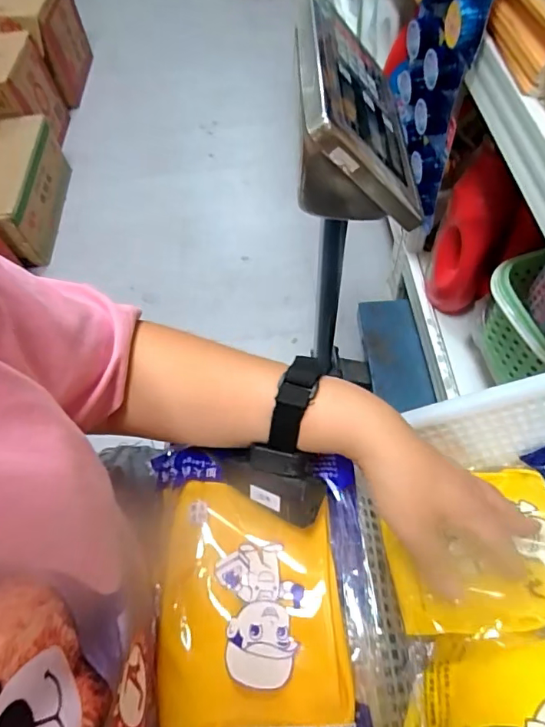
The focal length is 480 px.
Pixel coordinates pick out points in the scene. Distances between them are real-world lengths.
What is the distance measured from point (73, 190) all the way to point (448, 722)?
1.477 meters

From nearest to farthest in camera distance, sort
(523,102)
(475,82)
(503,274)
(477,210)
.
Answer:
(523,102)
(475,82)
(503,274)
(477,210)

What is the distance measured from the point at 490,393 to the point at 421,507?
0.417 feet

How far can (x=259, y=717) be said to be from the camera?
1.022ft

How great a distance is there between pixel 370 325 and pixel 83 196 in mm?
939

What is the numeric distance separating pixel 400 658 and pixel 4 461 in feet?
1.075

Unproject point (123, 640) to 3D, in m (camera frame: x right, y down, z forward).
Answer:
(-0.068, 0.126, 0.237)

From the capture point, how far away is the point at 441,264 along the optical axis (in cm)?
81.7

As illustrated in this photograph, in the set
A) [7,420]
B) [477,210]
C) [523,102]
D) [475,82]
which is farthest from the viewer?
[477,210]

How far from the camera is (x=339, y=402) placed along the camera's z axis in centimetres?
32.0

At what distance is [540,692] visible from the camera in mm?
289

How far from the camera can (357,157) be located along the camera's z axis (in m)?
0.363

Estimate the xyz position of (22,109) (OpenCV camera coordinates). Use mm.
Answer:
(-660, -679, 1243)

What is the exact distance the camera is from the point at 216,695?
31.9 centimetres

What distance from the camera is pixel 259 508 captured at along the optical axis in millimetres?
363

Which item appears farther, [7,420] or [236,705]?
[236,705]

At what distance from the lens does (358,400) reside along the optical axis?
1.060 ft

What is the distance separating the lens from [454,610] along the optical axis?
372 mm

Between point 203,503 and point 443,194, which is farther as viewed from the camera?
point 443,194

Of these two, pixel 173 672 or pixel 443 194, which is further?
pixel 443 194

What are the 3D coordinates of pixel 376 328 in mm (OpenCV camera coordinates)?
(216, -76, 980)

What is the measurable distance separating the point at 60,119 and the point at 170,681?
5.475 ft

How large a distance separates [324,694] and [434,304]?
0.699 meters
